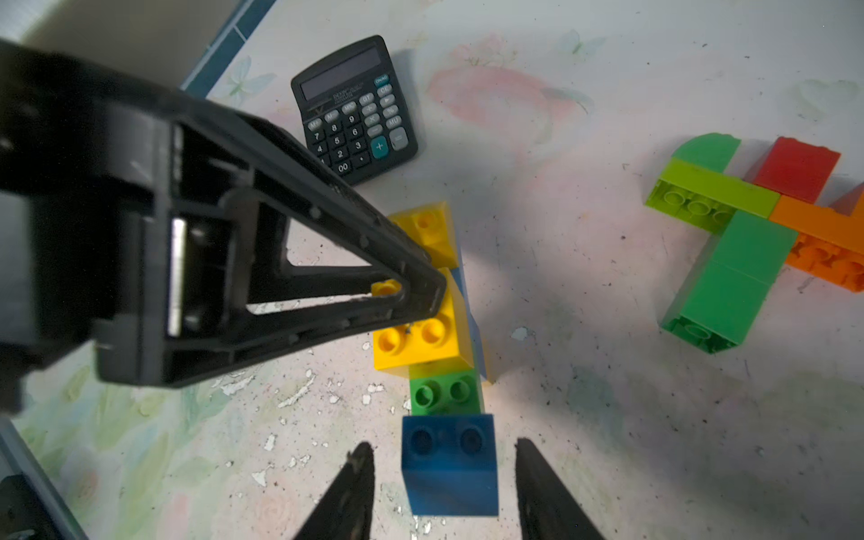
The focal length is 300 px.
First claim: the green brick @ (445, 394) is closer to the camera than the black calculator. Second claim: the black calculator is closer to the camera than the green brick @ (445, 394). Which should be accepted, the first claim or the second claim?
The first claim

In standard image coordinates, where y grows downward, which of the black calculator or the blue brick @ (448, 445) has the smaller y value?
The black calculator

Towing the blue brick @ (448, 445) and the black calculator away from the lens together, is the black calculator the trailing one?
No

